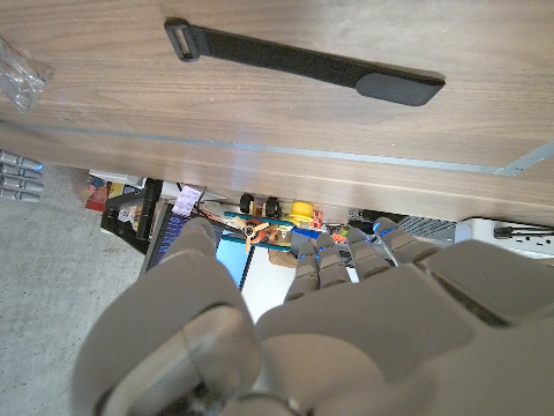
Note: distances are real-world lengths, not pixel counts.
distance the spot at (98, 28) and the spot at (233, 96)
0.112 m
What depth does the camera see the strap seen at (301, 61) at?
0.193 m
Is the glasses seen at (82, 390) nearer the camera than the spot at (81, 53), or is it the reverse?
can't see any glasses
